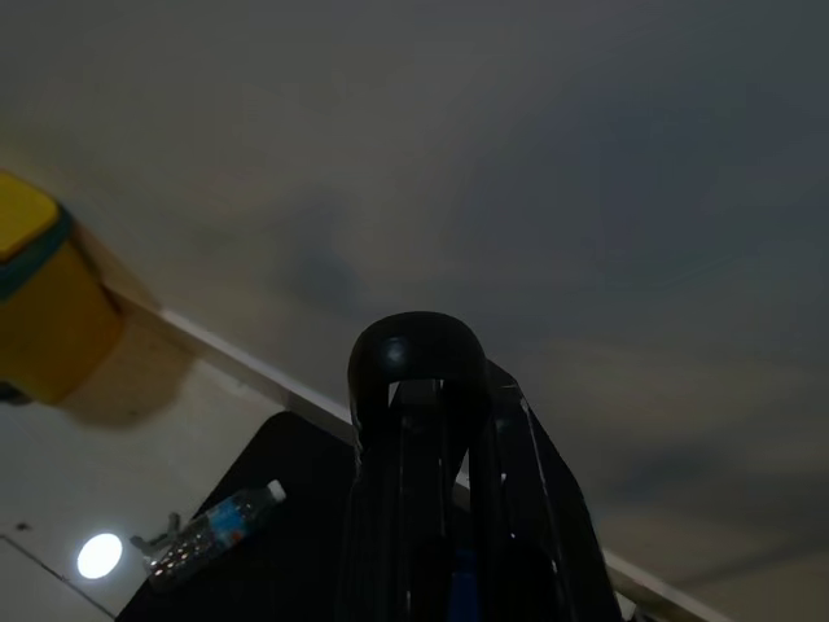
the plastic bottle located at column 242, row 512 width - 56 mm
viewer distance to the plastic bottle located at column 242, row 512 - 665 mm
